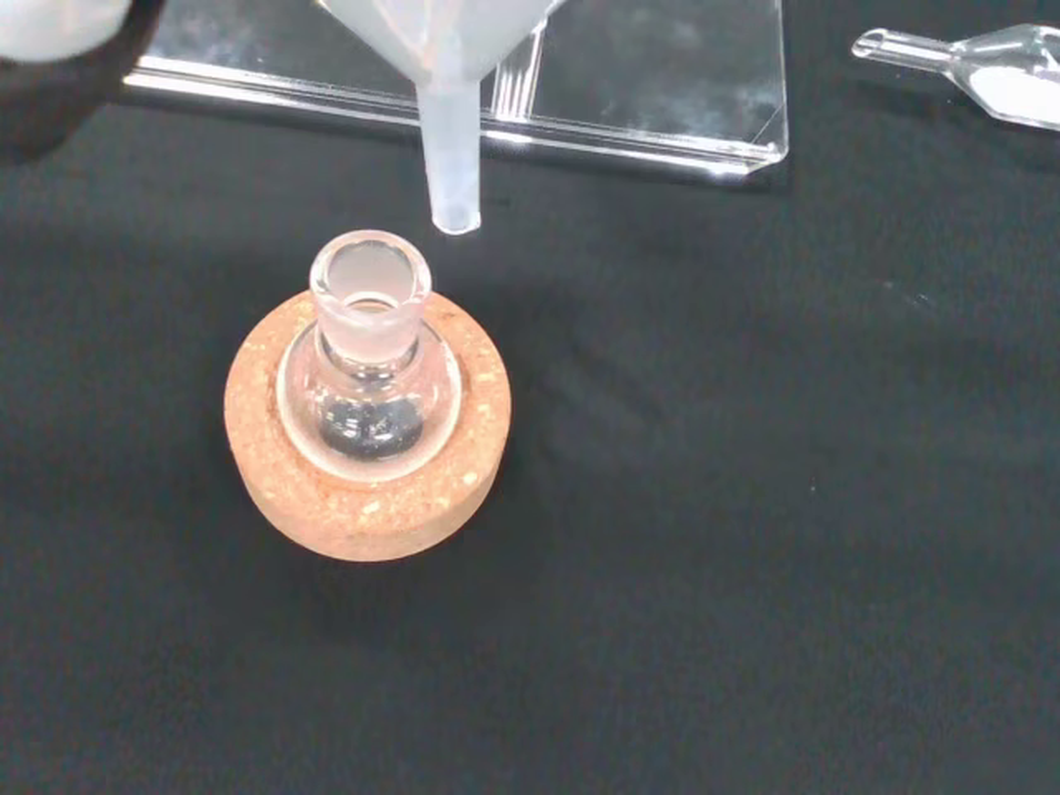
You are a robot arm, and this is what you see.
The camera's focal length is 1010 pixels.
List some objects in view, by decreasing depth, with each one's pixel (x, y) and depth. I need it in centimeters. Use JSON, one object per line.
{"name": "clear glass flask", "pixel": [1012, 73], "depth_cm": 39.7}
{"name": "clear plastic tray", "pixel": [698, 85], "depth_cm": 38.4}
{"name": "clear glass flask", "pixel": [368, 391], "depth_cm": 25.8}

